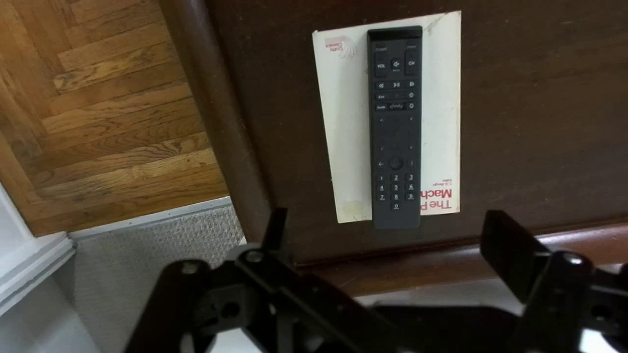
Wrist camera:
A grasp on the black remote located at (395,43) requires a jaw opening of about 4 cm.
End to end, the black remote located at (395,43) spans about 19 cm.
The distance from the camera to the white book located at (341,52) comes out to 32 cm.
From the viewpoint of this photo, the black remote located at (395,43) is 30 cm away.
